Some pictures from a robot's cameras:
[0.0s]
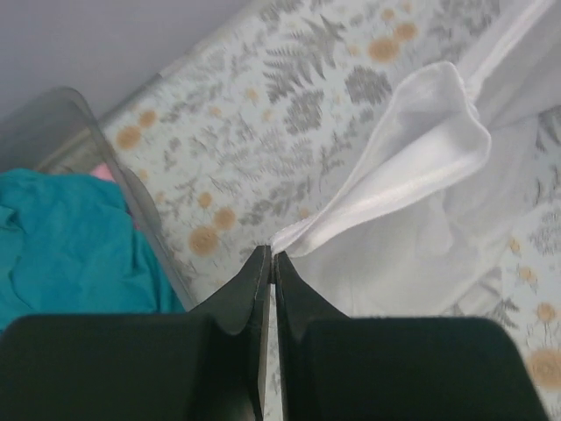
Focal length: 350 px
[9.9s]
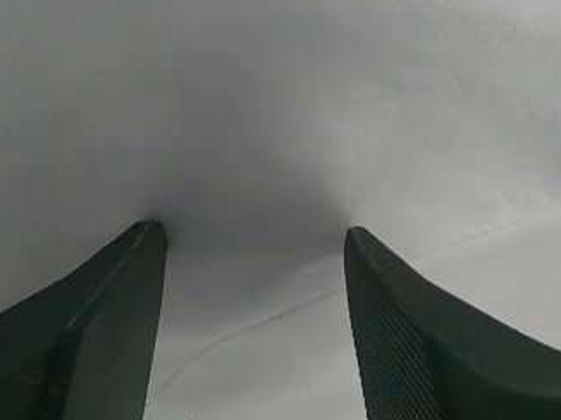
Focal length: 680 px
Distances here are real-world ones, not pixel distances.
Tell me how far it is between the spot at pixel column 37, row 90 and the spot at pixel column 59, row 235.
3.7 cm
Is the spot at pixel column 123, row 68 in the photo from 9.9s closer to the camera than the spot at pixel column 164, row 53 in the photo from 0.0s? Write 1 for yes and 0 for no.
1
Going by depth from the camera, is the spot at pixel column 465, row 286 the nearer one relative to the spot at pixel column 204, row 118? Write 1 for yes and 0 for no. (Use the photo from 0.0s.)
1
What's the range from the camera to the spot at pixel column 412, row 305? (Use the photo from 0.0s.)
38.6 cm
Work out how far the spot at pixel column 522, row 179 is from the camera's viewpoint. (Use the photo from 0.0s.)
39.9 cm
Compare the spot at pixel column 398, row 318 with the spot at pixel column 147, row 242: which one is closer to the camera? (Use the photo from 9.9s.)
the spot at pixel column 398, row 318
